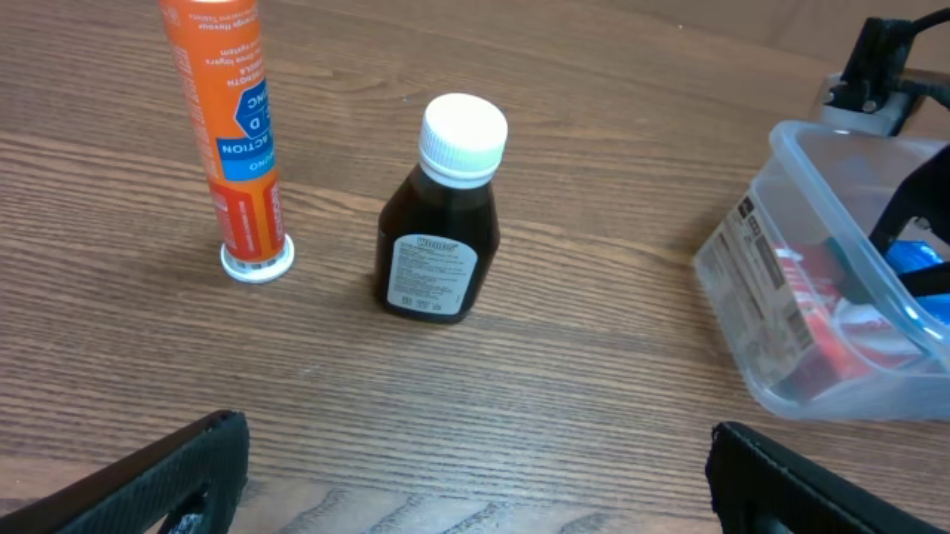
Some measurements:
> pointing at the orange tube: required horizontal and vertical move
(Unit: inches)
left: 3 inches, up: 3 inches
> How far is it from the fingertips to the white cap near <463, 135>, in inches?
4 inches
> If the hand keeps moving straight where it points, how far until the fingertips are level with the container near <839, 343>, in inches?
4 inches
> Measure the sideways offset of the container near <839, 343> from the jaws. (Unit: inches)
right: 6 inches
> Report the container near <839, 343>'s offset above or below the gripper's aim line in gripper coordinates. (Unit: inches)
down: 2 inches
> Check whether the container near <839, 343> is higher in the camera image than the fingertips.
yes
